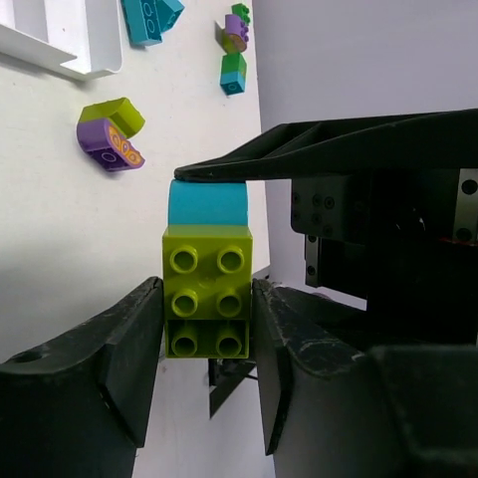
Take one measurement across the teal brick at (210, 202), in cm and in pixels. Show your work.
Real span: about 3.2 cm
Edge pixels: (168, 202), (247, 203)
Span in the image = sqrt((247 - 168)^2 + (203 - 202)^2) = 79 px
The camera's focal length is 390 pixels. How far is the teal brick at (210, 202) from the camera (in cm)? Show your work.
Distance = focal length * real span / span in the image = 390 * 3.2 / 79 = 15.8 cm
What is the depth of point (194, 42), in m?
0.56
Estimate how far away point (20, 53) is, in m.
0.28
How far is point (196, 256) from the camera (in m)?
0.14
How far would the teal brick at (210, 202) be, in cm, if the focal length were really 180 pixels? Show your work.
Distance = focal length * real span / span in the image = 180 * 3.2 / 79 = 7.3 cm
